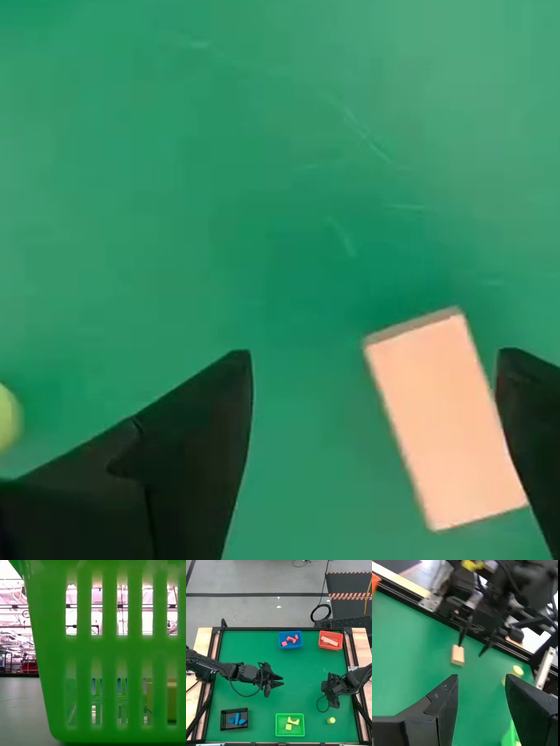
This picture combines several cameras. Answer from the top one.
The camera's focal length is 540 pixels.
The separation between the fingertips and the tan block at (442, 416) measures 0.06 m.
